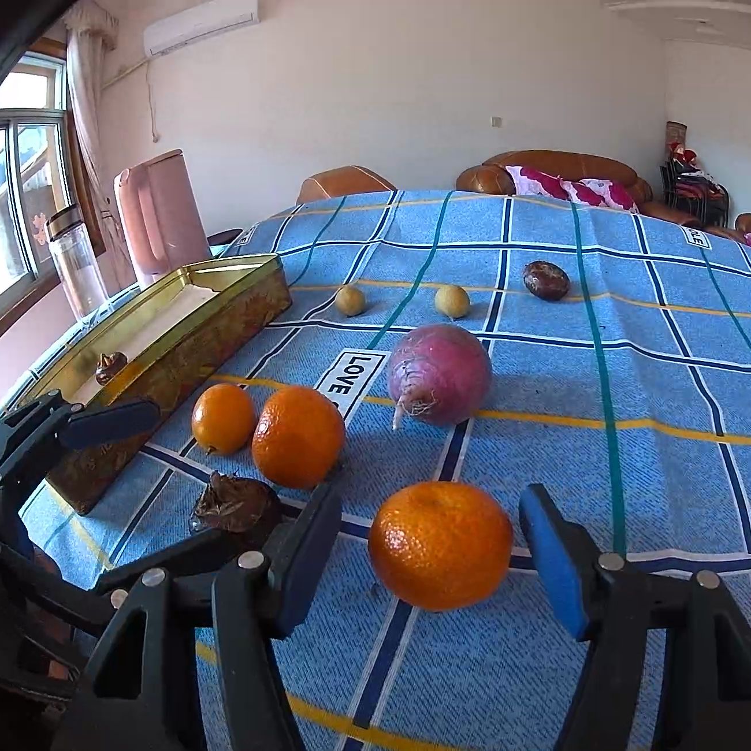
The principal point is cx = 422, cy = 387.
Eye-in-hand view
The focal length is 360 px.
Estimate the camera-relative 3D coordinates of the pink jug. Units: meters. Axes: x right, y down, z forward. (-0.379, -0.234, 0.367)
